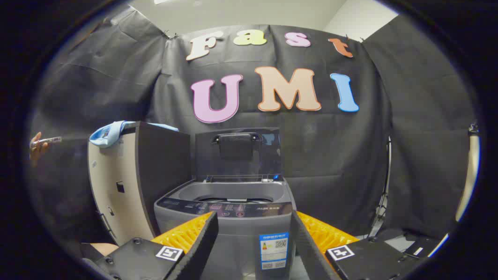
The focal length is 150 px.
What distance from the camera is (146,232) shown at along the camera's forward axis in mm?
302

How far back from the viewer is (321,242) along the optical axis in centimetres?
7.1

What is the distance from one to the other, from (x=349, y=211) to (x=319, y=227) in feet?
3.00

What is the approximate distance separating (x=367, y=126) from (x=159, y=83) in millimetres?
1336

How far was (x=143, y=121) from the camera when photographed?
780mm

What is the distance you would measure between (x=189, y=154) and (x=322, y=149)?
63.5 cm

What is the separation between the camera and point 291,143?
28.80 inches

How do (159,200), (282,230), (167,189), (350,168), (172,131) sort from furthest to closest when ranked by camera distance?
(350,168)
(172,131)
(167,189)
(159,200)
(282,230)

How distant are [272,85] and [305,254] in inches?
31.20

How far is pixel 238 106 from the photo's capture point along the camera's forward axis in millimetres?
765

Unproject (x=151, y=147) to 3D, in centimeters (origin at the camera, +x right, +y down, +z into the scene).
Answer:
(-28.0, 1.8, 38.0)

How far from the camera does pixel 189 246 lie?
7.2 centimetres

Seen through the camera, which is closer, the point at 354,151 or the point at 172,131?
the point at 172,131

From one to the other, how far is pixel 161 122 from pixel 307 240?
0.92 metres

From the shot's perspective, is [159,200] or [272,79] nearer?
[159,200]

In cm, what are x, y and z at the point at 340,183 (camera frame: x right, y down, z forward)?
(50.2, 26.0, 70.5)

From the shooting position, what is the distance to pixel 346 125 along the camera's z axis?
2.401 feet

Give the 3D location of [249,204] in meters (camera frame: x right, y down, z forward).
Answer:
(-0.001, 0.176, 0.334)

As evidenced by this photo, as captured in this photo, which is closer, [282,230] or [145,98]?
[282,230]

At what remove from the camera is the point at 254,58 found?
78.6cm

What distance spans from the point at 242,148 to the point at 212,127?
285mm

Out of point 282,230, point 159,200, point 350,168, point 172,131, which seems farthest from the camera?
point 350,168

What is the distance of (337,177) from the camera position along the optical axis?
0.71 metres
